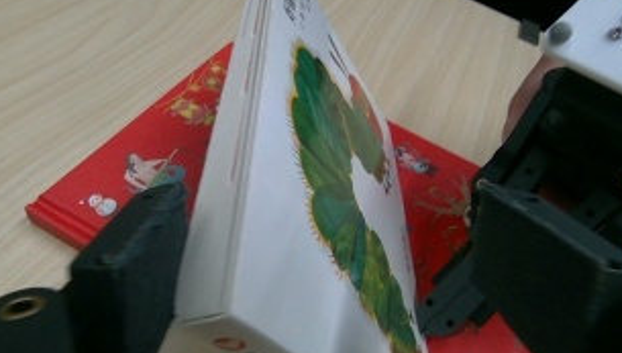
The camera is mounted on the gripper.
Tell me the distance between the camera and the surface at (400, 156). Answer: Approx. 10.8 inches.
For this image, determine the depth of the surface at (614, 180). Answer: Approx. 6.9 inches.
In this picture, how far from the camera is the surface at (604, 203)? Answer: Approx. 6.8 inches.
